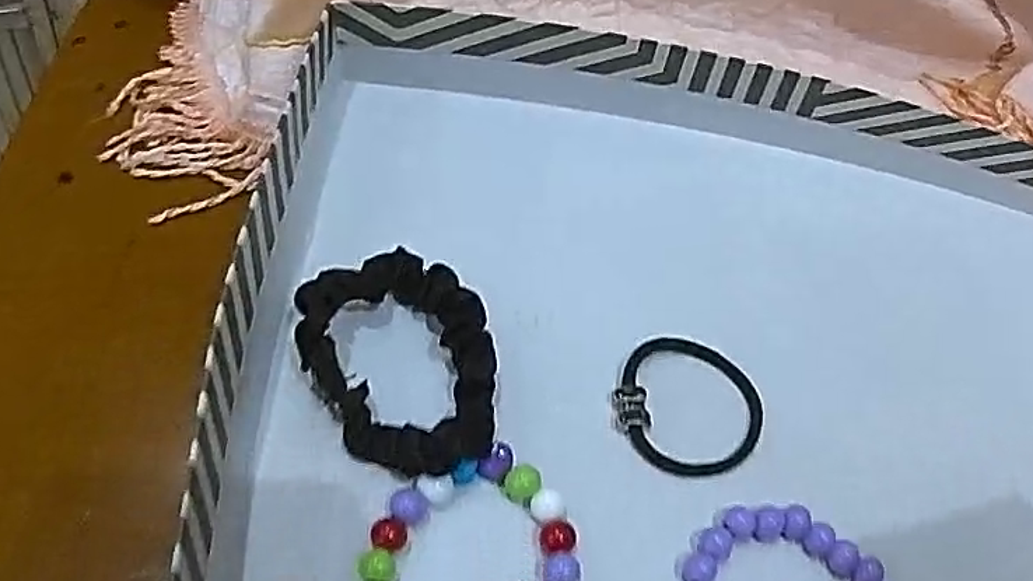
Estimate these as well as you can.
Question: If each half of the frame held a separate inventory, which half's inventory, right or left, would contain the striped tray seen at 935,296?
Answer: right

Question: If the image is split into two equal columns numbered 0 and 1 from the right, which holds the striped tray seen at 935,296, column 1 or column 0?
Answer: column 0

